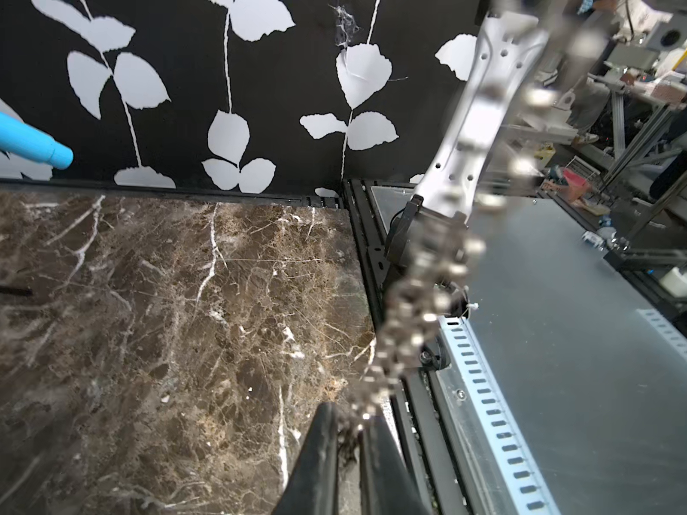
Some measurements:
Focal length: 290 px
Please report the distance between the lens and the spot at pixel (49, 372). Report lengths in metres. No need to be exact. Approx. 0.29 metres.
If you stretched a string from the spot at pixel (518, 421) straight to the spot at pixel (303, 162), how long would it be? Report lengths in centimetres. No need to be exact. Approx. 52 centimetres.
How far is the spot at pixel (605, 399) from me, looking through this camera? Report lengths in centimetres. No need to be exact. Approx. 36 centimetres.
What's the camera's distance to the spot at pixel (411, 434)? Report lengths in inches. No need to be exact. Approx. 12 inches.
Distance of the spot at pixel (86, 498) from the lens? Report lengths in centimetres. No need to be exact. Approx. 23 centimetres.
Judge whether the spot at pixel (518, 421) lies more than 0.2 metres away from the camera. Yes.
